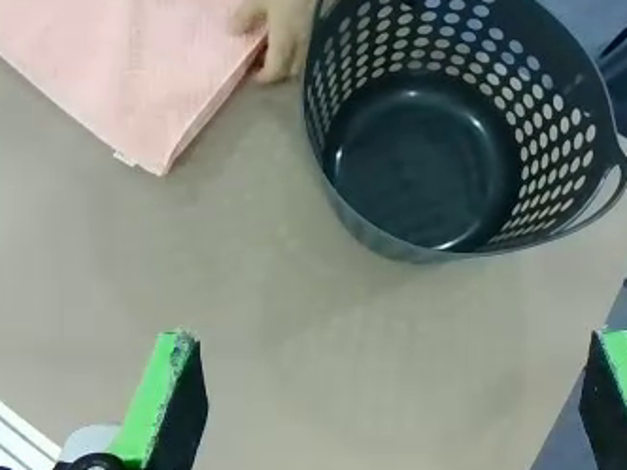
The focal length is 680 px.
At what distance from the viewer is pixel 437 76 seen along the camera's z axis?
0.679 metres

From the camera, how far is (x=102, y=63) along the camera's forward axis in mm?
689

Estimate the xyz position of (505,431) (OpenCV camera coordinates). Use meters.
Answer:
(0.189, 0.200, 0.653)

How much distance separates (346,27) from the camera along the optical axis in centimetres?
57.3

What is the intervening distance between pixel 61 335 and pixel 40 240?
10.0cm

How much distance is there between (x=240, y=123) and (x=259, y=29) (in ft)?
0.333

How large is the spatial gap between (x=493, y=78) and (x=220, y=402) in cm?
41.6

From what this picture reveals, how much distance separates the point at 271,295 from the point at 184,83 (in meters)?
0.234

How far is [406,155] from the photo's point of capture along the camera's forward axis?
27.45 inches

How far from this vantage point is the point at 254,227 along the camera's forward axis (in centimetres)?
68.4

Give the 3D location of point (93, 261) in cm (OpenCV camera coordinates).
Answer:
(-22.4, 2.9, 67.4)

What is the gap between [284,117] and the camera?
0.707 m

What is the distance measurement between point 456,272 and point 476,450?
18.2 centimetres

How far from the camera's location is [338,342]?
0.666 metres

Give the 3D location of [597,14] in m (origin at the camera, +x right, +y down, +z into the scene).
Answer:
(0.812, -0.625, 1.770)

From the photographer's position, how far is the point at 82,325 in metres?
0.662

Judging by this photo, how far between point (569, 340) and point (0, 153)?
2.085 ft

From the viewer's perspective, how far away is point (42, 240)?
67.6 centimetres
